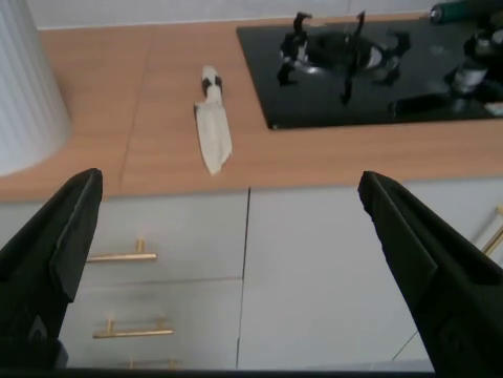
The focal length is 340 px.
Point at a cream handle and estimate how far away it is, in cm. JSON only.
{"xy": [140, 256], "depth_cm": 48.0}
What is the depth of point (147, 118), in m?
0.49
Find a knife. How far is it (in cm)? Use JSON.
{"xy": [211, 111], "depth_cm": 47.2}
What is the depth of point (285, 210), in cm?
44.5
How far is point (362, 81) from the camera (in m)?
0.55
